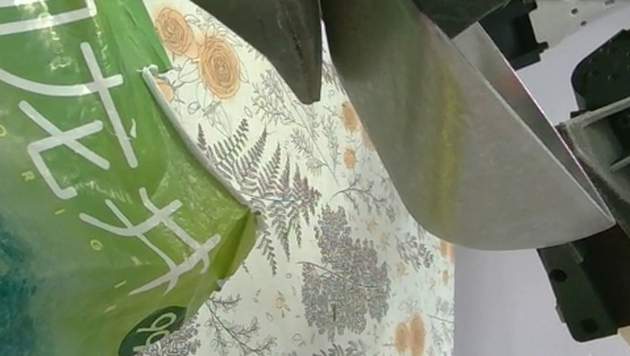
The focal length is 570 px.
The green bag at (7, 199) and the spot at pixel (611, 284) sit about 24.9 cm from each other.
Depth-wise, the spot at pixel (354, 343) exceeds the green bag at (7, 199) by 31.8 cm.
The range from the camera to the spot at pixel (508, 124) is 9.6 cm.
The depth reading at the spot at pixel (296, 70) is 11.1 cm.
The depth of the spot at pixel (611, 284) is 26.2 cm.
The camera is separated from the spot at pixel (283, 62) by 10.7 cm.
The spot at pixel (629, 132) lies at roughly 24.5 cm from the camera.
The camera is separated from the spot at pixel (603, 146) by 22.7 cm.
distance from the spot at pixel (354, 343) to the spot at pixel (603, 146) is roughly 29.4 cm
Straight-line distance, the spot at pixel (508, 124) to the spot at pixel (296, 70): 4.1 cm.
